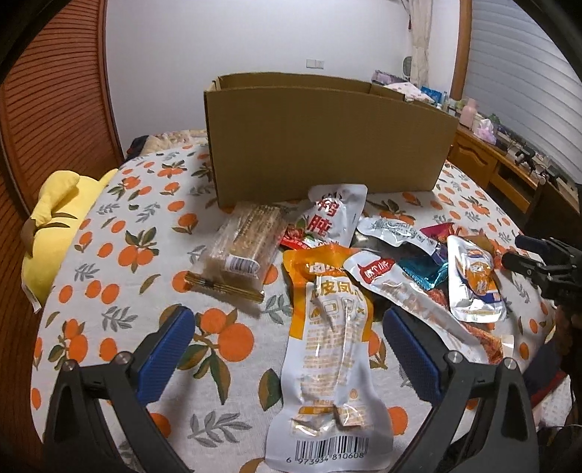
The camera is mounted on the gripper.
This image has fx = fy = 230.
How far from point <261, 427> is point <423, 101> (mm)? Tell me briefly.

They're about 2093 millimeters apart.

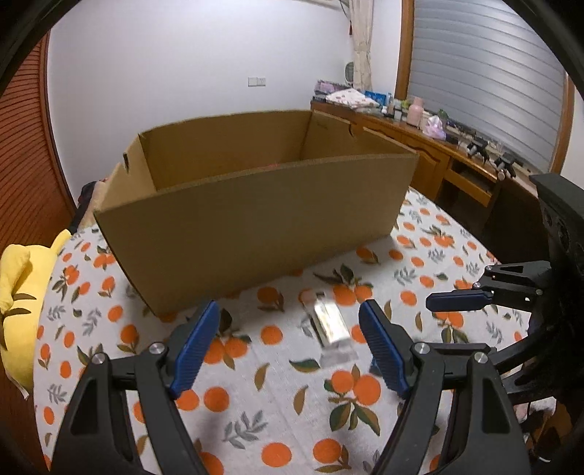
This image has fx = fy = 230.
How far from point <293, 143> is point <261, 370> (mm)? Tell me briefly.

They're about 362 millimeters apart.

